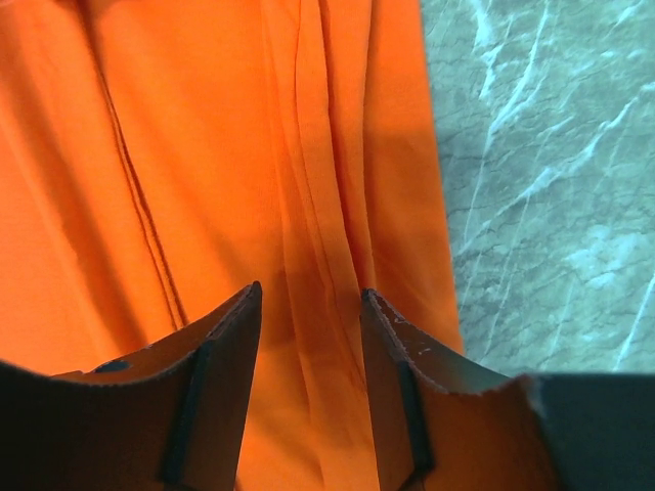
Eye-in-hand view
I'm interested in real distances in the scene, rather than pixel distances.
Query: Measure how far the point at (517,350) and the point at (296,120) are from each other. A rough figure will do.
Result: 15 centimetres
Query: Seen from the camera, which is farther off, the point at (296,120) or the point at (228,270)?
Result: The point at (228,270)
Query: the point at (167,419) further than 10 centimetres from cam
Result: No
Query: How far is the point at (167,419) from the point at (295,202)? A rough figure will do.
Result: 10 centimetres
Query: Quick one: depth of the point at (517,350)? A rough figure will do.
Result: 19 centimetres
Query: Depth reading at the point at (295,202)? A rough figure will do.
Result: 15 centimetres
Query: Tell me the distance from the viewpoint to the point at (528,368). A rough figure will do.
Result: 19 centimetres
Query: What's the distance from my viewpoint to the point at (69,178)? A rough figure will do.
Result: 14 centimetres
